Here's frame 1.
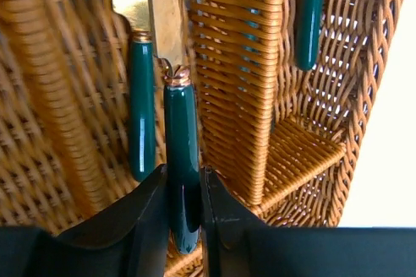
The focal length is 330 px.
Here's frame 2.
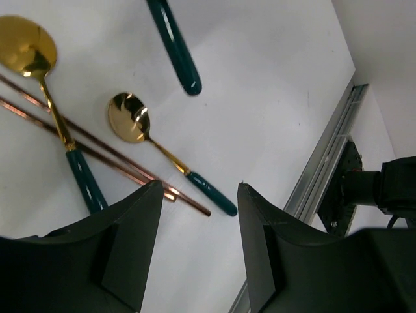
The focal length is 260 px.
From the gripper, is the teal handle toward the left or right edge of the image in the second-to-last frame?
Right
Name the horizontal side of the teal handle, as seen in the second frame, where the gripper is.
Right
